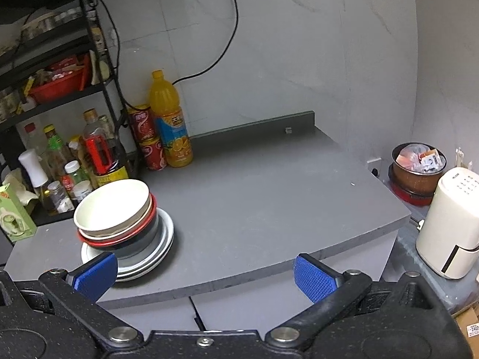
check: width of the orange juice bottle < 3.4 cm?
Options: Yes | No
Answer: No
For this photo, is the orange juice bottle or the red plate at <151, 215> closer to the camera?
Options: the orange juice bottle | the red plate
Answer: the red plate
